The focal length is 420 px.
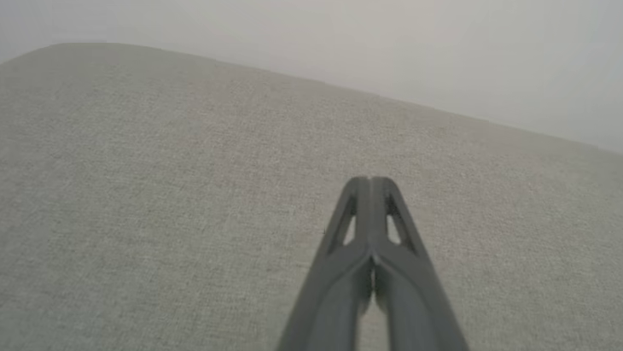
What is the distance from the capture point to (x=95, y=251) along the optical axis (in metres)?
0.259

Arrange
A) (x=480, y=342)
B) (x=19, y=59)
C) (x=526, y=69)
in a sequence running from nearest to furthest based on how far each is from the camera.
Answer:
1. (x=480, y=342)
2. (x=19, y=59)
3. (x=526, y=69)

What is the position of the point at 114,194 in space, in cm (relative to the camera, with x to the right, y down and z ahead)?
(-12.6, 1.1, 29.6)

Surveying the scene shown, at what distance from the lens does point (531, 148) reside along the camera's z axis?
43.4 cm

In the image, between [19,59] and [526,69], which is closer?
[19,59]

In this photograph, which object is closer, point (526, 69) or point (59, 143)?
point (59, 143)

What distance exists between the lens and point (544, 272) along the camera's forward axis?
0.280 meters

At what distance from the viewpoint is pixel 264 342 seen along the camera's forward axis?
0.753 ft

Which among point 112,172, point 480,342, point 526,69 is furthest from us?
point 526,69

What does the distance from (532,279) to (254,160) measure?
220mm

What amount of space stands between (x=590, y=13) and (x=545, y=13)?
73 millimetres

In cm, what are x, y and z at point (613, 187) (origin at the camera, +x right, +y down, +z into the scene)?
(30.6, 1.5, 38.8)

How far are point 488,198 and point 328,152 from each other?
5.51 inches

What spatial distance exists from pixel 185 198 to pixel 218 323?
9.4cm

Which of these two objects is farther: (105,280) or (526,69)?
(526,69)

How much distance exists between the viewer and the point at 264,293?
249 millimetres

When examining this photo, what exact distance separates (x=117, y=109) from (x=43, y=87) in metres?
0.084

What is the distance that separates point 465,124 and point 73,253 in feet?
1.242

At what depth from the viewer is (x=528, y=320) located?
0.823 feet

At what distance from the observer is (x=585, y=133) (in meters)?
0.677

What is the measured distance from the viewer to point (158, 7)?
635mm

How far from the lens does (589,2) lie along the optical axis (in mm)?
550

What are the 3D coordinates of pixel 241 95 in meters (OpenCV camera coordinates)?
(-0.070, -0.082, 0.433)
